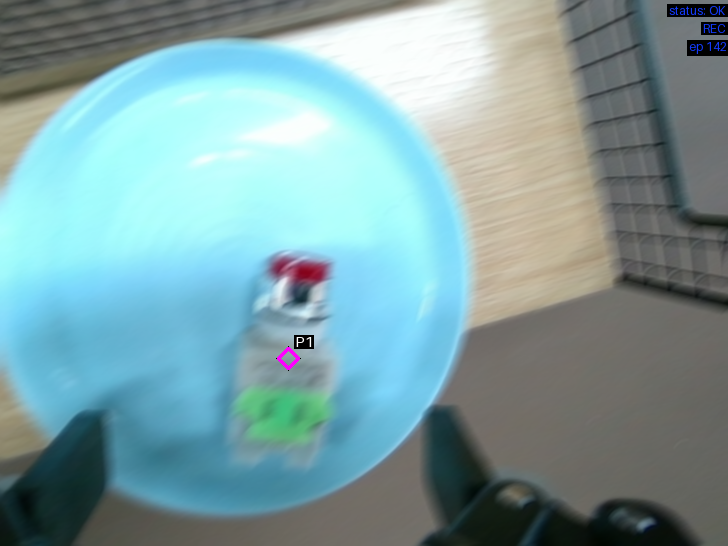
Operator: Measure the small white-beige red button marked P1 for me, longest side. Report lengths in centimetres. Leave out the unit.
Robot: 7.6
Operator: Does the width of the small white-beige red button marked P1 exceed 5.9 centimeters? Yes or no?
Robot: no
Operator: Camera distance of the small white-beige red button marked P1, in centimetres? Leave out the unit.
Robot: 19.9
